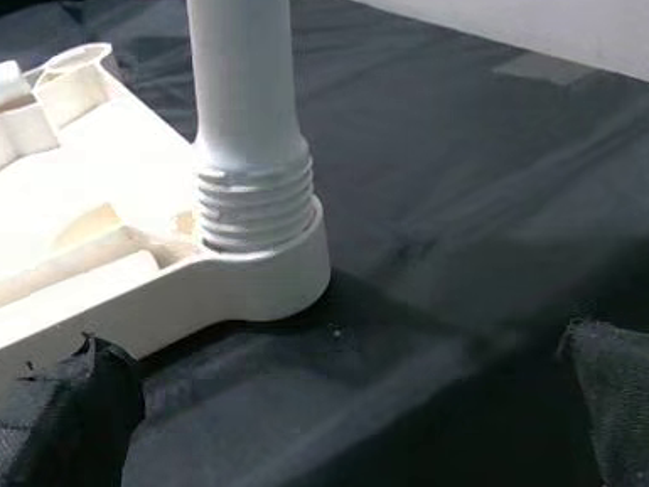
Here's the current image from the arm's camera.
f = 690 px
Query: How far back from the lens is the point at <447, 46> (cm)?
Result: About 51 cm
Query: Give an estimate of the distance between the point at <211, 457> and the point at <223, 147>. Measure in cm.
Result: About 12 cm
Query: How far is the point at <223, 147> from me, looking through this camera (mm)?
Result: About 262 mm
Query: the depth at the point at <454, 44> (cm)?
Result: About 52 cm
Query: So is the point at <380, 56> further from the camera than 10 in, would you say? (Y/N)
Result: Y
